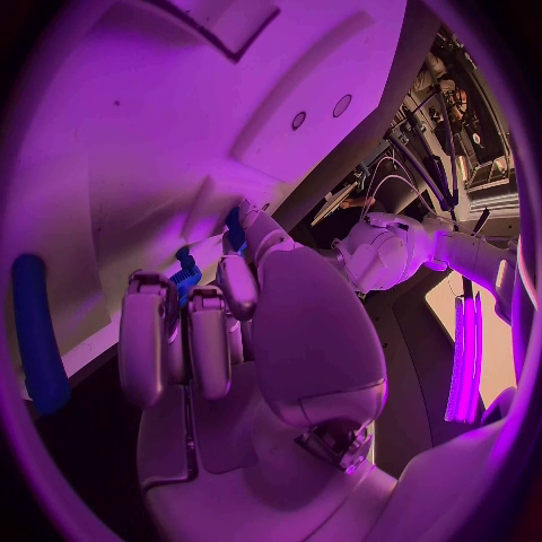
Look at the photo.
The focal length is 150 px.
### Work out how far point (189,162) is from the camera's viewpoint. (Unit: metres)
It's 0.065 metres away.

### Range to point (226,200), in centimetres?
10.8 centimetres, roughly.

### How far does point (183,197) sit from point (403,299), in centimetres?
The distance is about 294.7 centimetres.

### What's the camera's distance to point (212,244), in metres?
Around 0.171 metres.

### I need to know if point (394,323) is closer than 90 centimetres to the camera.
no

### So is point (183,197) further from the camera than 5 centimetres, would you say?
yes

